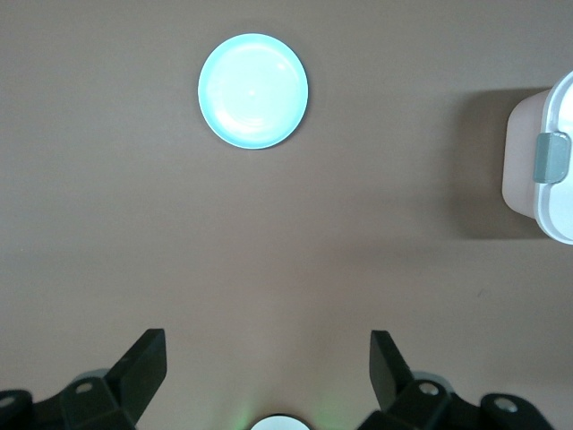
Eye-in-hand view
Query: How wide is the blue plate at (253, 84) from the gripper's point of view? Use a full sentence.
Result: From the image, the width of the blue plate at (253, 84) is estimated at 7.3 inches.
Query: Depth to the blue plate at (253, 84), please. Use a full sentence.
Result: The distance from the camera to the blue plate at (253, 84) is 23.2 inches.
